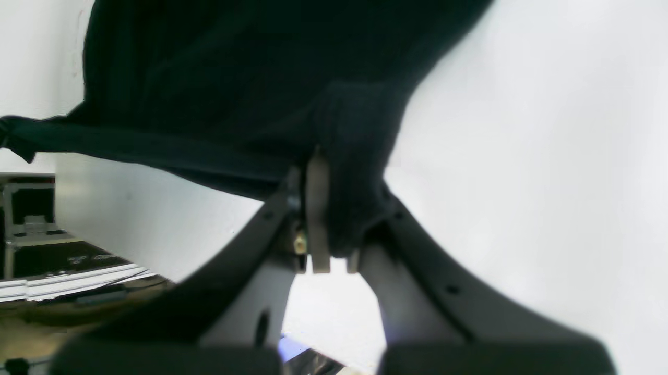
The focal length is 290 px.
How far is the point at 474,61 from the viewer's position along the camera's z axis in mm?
165

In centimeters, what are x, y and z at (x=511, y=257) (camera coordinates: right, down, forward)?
(9.7, 3.8, 15.6)

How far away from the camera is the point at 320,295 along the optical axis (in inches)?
9.17

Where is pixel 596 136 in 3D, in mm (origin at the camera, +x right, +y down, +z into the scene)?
(122, -24, 132)

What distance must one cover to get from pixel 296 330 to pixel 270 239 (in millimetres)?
204

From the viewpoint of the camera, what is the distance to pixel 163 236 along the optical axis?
389mm

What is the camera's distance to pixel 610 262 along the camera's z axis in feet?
0.431

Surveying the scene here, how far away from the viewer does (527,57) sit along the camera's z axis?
148 mm

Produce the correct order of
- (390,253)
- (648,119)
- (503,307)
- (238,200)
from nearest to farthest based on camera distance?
(503,307) < (390,253) < (648,119) < (238,200)

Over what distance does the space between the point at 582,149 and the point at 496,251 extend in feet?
0.216

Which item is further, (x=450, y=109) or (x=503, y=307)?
(x=450, y=109)

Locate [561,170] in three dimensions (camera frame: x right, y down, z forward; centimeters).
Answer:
(11.2, -0.9, 14.1)

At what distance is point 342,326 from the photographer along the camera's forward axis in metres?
0.219

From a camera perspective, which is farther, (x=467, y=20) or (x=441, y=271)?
(x=467, y=20)

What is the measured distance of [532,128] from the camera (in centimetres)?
14.7

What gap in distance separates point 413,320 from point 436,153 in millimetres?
134

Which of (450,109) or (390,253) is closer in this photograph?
(390,253)

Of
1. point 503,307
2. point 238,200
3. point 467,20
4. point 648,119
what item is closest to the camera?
point 503,307

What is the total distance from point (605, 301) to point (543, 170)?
0.067m

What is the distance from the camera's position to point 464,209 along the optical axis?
6.68 inches

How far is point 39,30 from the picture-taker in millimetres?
771

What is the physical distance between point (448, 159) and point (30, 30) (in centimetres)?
114.9

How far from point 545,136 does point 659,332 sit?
0.099 metres
